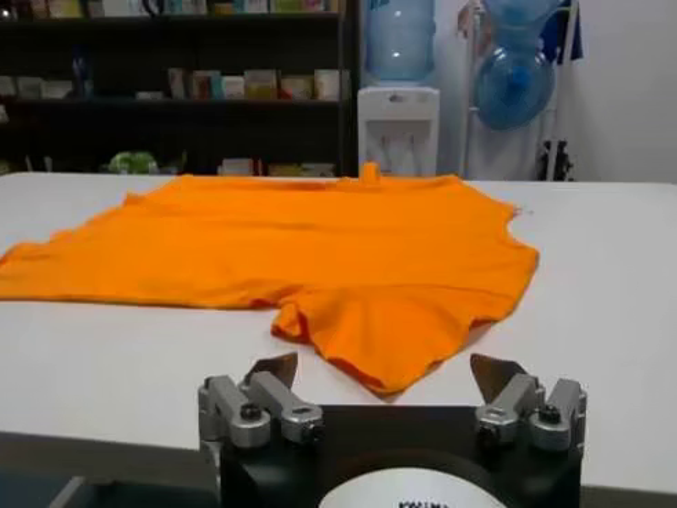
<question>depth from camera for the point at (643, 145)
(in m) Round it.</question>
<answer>Approximately 1.86m</answer>
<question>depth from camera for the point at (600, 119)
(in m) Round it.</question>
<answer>Approximately 1.85m</answer>
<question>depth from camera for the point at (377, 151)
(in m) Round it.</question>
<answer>Approximately 1.73m</answer>
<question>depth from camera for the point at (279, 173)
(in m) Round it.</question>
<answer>Approximately 2.10m</answer>
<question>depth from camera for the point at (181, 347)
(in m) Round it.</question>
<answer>Approximately 0.34m</answer>
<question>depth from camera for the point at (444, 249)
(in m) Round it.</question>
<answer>Approximately 0.48m</answer>
